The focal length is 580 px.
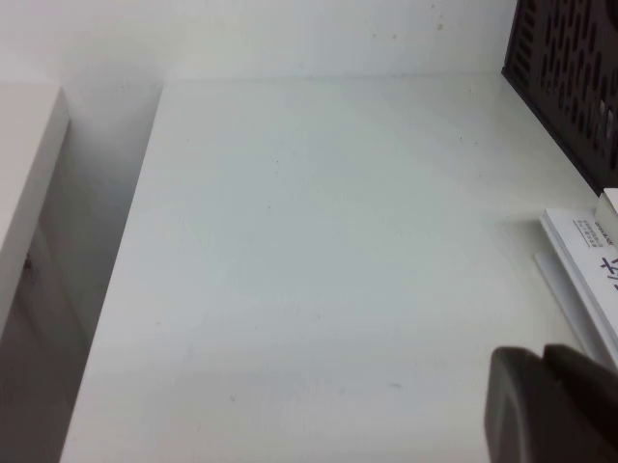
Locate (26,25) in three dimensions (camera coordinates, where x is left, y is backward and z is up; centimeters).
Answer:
(25.2, -53.0, 19.4)

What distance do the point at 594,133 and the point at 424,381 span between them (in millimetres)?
258

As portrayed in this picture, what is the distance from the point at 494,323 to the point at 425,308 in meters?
0.04

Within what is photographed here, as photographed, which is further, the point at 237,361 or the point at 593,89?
the point at 593,89

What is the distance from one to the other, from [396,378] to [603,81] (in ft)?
0.92

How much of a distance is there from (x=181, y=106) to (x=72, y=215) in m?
0.22

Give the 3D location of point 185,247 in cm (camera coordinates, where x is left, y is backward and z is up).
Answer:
(7.9, -38.4, -0.5)

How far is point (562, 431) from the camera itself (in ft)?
0.26

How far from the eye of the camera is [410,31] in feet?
1.85

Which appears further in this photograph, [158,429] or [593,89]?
[593,89]

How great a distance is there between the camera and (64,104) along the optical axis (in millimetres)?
575

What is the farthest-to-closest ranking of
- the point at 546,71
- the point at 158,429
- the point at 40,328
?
the point at 40,328
the point at 546,71
the point at 158,429

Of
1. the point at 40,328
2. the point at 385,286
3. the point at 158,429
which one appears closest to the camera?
the point at 158,429

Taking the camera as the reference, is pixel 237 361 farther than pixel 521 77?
No

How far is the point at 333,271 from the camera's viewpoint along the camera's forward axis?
0.37 m

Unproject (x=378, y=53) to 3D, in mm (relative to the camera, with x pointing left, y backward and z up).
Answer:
(-71, -575, 183)

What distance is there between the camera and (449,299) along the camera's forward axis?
0.35 metres

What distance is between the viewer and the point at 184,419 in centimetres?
28.5

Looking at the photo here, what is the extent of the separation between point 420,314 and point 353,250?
0.07m

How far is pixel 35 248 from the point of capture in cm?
62.4

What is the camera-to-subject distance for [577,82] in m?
0.46

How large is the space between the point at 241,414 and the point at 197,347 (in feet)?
0.16

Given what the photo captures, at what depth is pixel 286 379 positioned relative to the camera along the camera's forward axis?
30.3 cm
